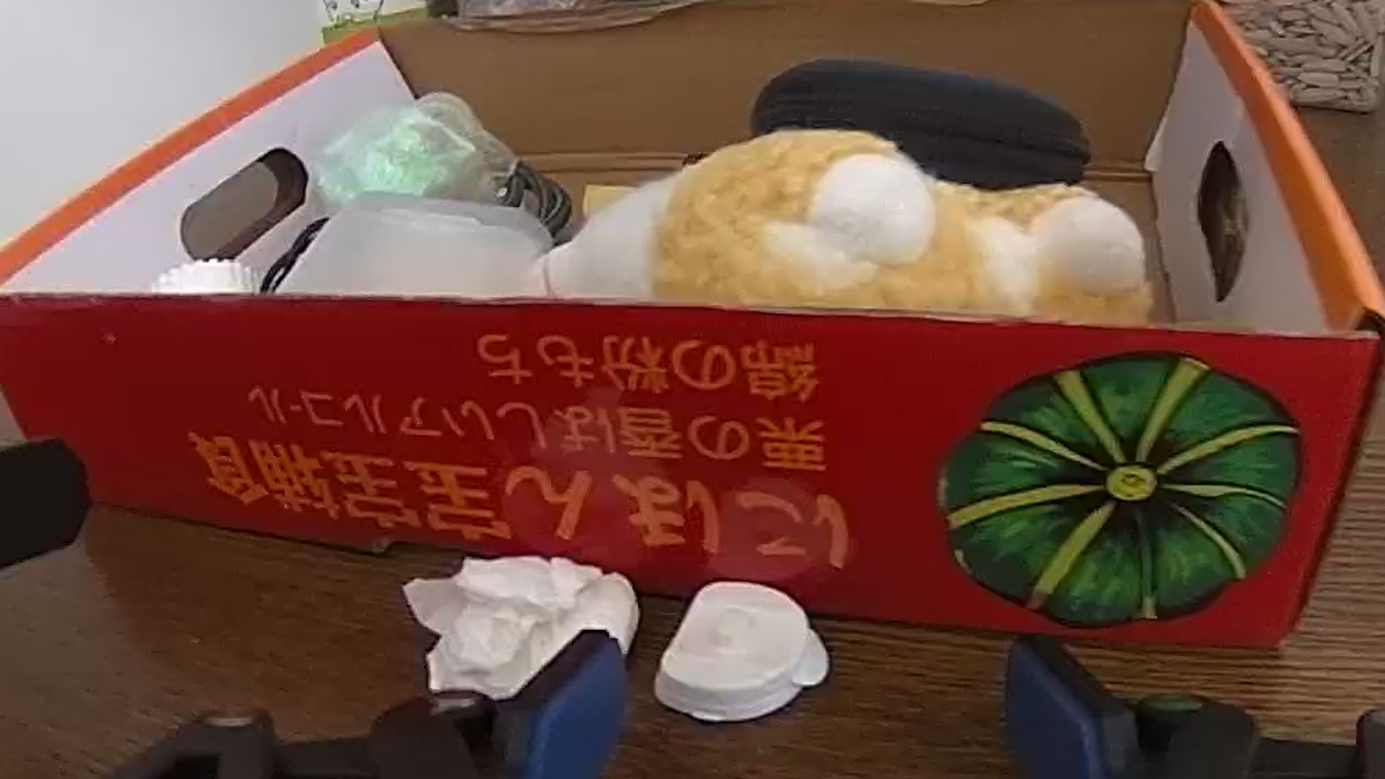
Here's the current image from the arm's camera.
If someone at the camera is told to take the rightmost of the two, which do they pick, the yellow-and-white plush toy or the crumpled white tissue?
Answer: the yellow-and-white plush toy
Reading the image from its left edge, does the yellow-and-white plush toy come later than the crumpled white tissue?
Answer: yes
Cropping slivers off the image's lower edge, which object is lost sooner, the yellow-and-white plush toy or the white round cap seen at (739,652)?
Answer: the white round cap
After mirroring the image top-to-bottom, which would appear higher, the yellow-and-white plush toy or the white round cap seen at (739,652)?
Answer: the white round cap
